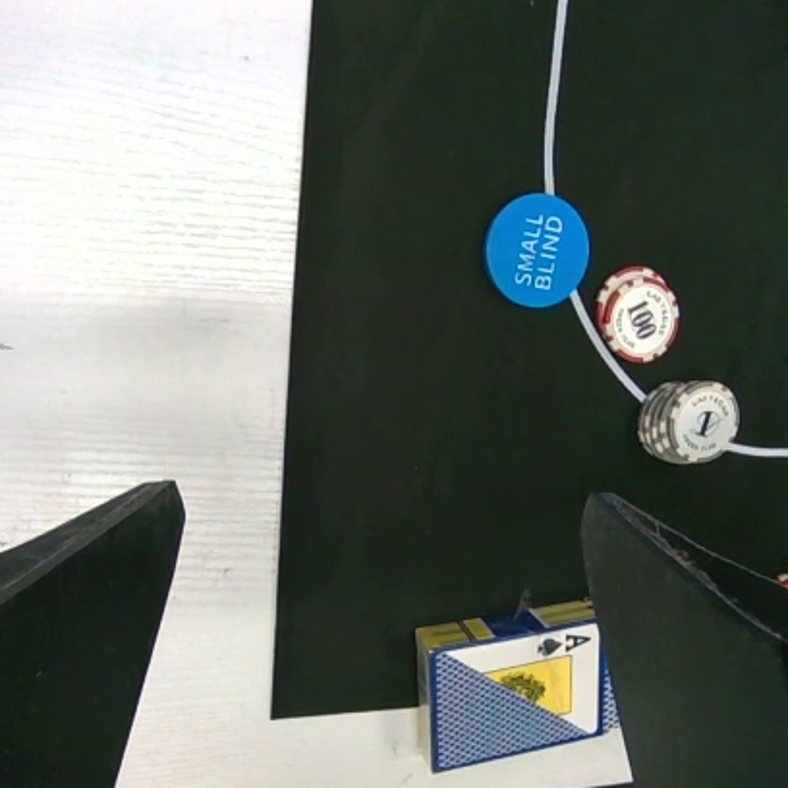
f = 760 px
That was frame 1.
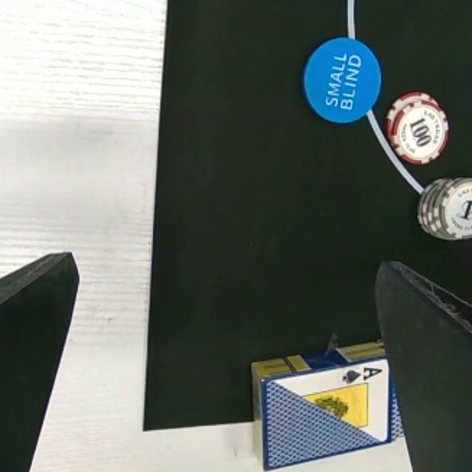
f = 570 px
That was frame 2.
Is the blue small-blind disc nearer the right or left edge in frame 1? right
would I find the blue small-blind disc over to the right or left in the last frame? right
